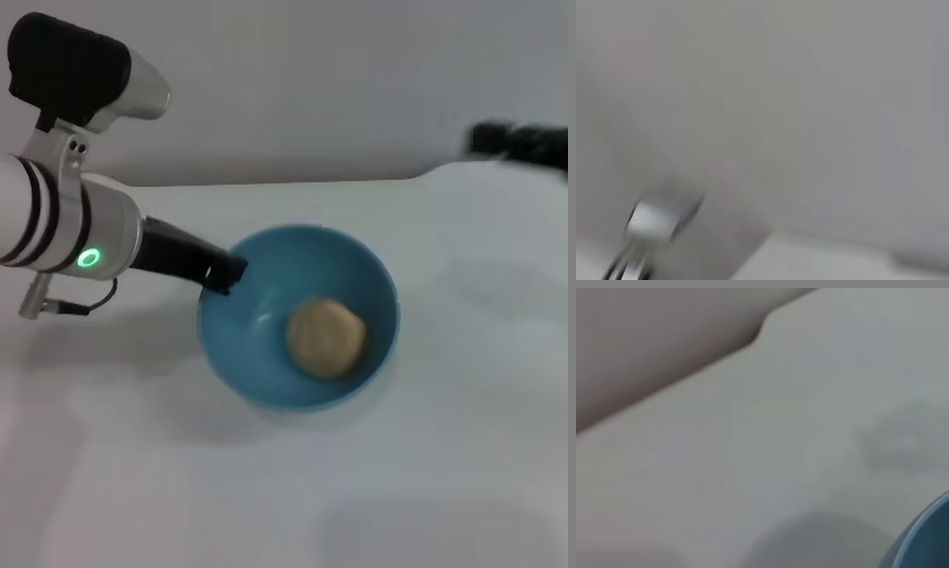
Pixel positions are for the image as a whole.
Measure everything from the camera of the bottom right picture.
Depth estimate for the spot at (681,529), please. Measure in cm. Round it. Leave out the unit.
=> 34
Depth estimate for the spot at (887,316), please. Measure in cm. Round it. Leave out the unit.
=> 53
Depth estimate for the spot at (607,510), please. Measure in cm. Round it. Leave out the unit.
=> 34
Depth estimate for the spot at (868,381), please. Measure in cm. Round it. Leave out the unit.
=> 46
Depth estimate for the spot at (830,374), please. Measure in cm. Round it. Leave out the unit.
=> 46
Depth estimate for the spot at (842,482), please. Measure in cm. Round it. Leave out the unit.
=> 38
